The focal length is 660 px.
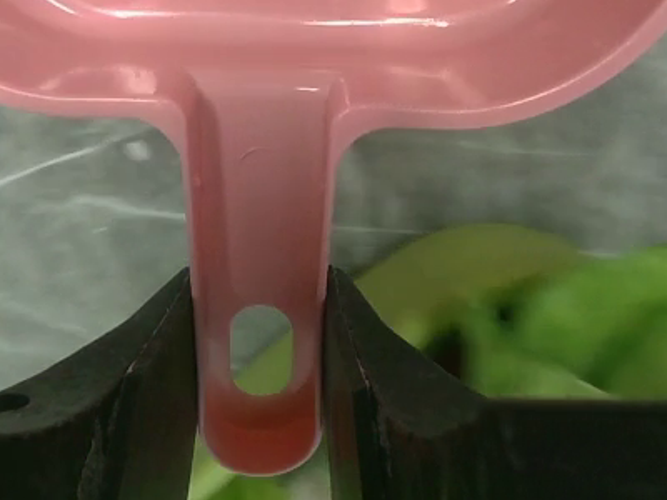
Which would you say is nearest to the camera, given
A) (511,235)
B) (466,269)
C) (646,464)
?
(646,464)

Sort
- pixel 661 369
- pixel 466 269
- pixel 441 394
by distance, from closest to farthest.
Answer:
pixel 441 394 < pixel 661 369 < pixel 466 269

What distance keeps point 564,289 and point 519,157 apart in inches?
4.25

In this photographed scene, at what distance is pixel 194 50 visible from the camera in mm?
112

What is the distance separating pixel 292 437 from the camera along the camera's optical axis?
0.442ft

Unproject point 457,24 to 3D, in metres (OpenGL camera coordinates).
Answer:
(0.022, 0.041, -0.118)

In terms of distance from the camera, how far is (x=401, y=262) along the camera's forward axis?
246 mm

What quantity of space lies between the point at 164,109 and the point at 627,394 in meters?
0.123

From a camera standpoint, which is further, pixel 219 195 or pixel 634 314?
pixel 634 314

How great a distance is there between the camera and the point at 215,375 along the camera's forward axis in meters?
0.125

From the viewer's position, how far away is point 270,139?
10.7 centimetres

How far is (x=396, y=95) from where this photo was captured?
4.24 inches

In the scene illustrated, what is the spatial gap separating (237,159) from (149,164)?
5.64 inches

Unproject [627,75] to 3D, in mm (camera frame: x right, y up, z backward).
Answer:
(105, 63, -238)

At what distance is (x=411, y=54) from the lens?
0.387 ft

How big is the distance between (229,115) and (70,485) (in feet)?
0.209

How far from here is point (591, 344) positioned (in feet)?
0.524

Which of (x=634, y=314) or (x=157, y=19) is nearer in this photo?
(x=157, y=19)

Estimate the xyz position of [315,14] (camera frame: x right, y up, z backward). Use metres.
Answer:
(-0.003, 0.043, -0.118)

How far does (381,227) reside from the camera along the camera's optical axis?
0.862 feet

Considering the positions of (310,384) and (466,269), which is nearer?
(310,384)

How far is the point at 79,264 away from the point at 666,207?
236 mm

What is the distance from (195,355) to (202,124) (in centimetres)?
4.7
